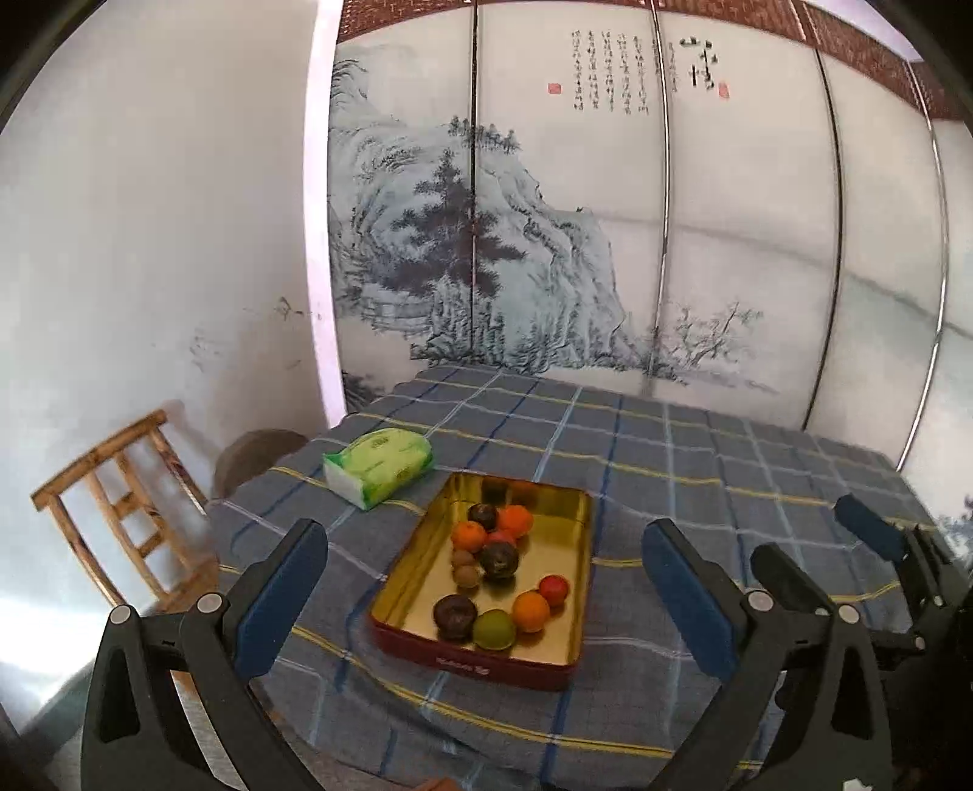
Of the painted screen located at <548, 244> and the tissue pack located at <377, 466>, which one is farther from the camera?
The painted screen.
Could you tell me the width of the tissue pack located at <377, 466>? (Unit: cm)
8.8 cm.
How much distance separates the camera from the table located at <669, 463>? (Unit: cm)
57.2 cm.
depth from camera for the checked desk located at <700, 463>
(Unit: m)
0.570 m.
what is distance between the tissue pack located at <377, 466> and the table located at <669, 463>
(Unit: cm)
46.3 cm.
